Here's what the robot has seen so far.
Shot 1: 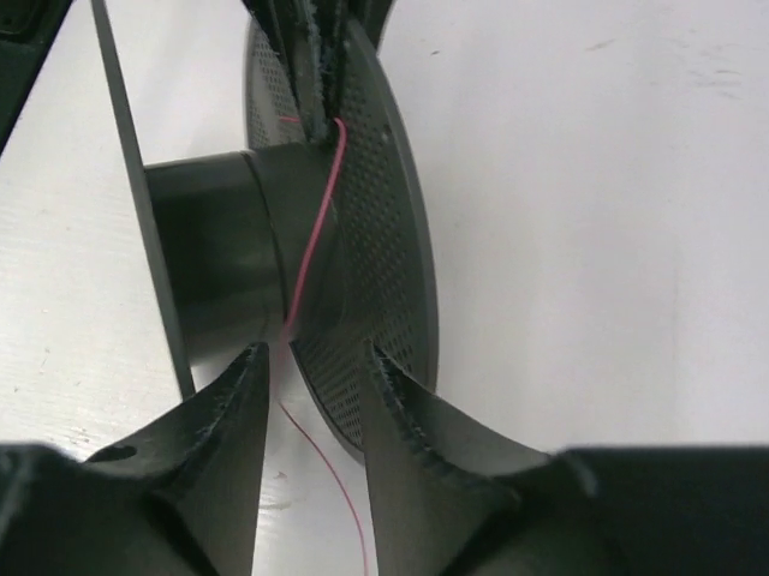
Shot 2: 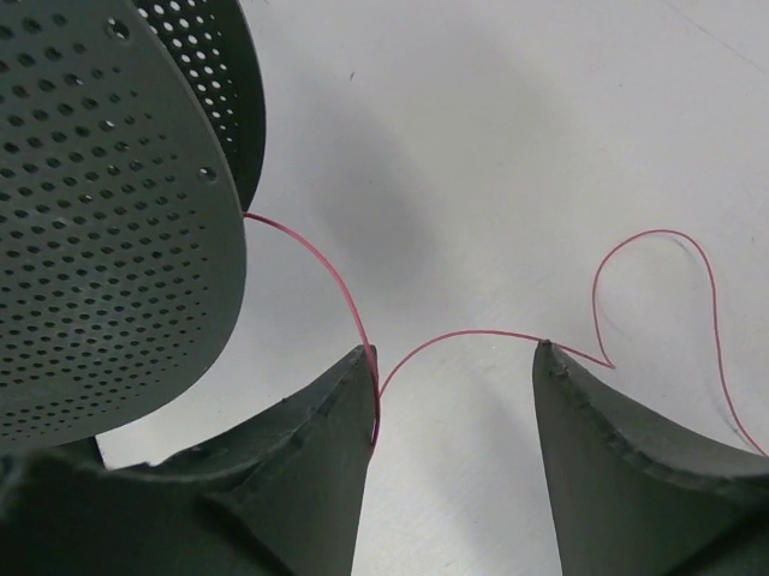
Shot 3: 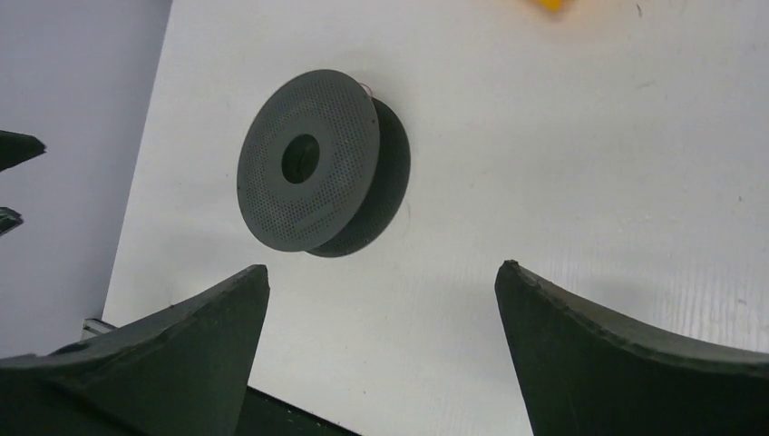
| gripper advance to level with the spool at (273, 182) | 8.9 inches. |
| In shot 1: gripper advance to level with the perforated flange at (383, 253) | 0.8 inches. |
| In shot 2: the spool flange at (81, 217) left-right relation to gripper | Left. |
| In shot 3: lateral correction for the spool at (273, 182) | Left. |
